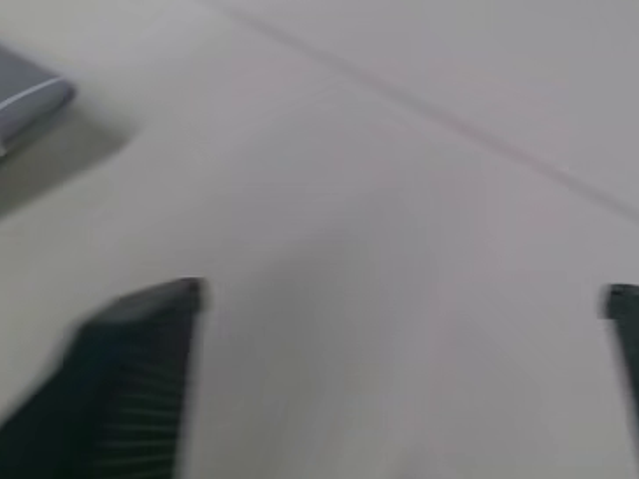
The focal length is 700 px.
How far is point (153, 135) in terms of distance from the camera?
259mm

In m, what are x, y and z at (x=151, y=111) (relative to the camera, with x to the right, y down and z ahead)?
(-0.064, -0.049, 0.269)

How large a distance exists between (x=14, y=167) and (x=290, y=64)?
0.124 m

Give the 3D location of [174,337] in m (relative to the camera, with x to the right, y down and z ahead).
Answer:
(-0.019, 0.013, 0.089)

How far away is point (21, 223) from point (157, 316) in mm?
159

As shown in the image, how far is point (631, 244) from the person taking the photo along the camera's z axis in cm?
25.2

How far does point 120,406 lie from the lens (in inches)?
2.68

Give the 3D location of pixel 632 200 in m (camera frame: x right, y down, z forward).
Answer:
(0.123, -0.015, 0.269)

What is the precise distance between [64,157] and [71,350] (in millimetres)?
185

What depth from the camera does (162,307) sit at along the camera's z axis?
0.086 metres

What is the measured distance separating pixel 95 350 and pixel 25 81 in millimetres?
194

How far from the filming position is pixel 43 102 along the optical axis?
23.5 centimetres

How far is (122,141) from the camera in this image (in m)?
0.255

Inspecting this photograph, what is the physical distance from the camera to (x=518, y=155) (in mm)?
280

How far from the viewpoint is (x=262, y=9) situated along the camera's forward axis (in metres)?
0.332

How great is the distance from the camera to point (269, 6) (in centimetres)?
33.5

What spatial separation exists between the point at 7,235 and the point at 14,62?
0.068 meters
